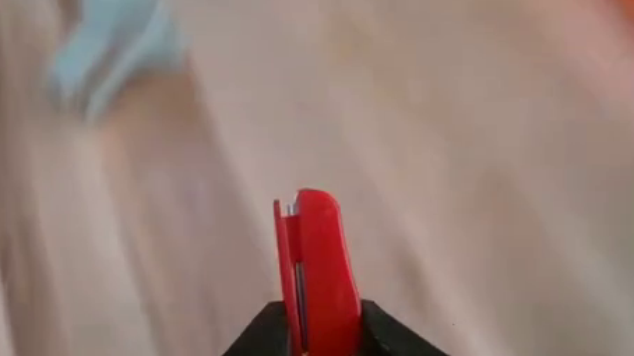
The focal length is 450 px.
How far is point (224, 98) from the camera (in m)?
0.175
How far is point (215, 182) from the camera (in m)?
0.162
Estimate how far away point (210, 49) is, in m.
0.184
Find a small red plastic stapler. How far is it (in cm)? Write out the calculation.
Position in the image: (313, 275)
Edges: (281, 285), (352, 275)
Size in pixels = sqrt((352 - 281)**2 + (285 - 275)**2) = 72 px
Real size ~ 1.6 cm
Depth = focal length * real size / size in pixels = 450 * 1.6 / 72 = 10.0 cm
